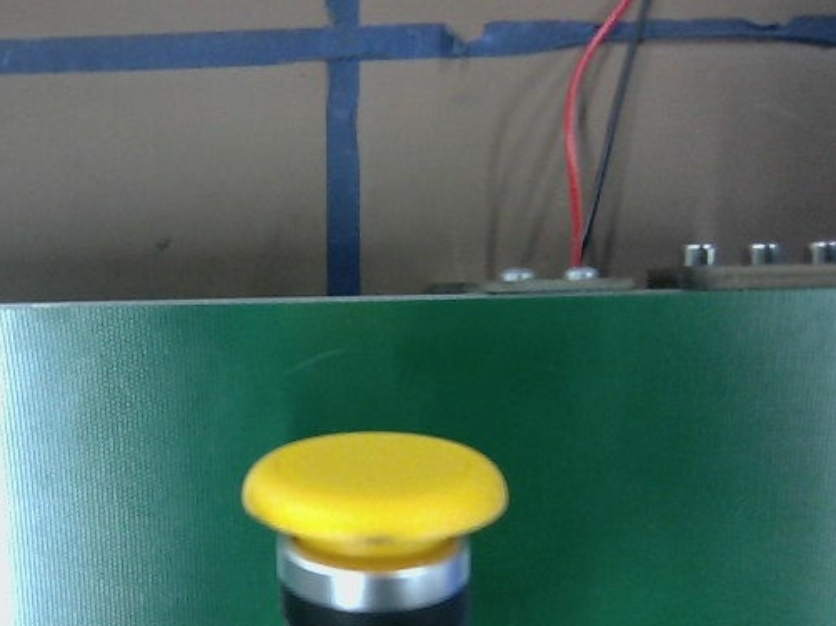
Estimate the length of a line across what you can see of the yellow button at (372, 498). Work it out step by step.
True size ≈ 4.6 cm
Edges: (243, 498), (507, 498)
Apparent size = 507 - 243 = 264 px
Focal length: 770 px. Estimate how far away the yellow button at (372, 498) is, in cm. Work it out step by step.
Depth = focal length · true size / apparent size = 770 · 4.6 / 264 = 13.4 cm
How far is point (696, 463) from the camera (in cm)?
17.7
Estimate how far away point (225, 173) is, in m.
0.236
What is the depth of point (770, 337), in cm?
17.1
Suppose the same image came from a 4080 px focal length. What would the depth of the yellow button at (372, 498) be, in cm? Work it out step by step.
Depth = focal length · true size / apparent size = 4080 · 4.6 / 264 = 71.1 cm
